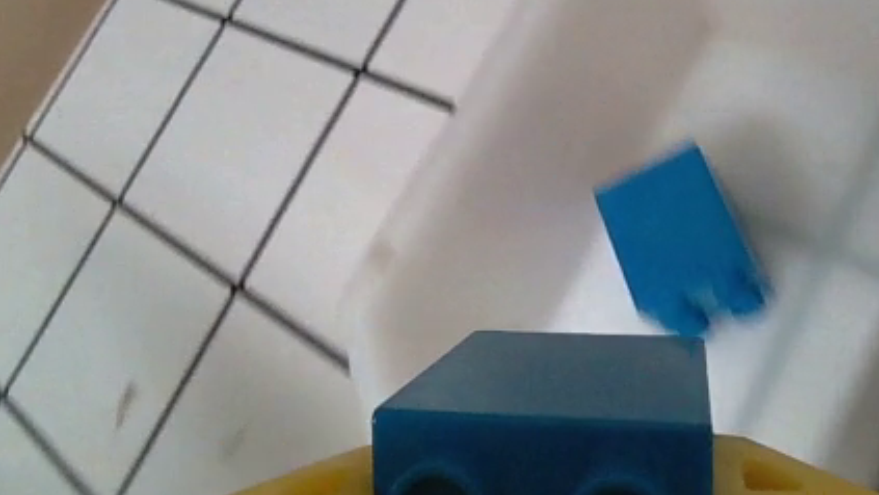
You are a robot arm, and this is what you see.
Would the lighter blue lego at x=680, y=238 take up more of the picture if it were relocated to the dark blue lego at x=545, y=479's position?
Yes.
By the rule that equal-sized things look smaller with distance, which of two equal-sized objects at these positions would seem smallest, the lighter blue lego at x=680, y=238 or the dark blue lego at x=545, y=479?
The lighter blue lego.
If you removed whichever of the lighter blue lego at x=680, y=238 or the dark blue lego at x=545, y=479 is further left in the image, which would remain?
The lighter blue lego.
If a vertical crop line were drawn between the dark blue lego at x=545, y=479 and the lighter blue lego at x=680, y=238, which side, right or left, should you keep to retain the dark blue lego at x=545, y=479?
Left.
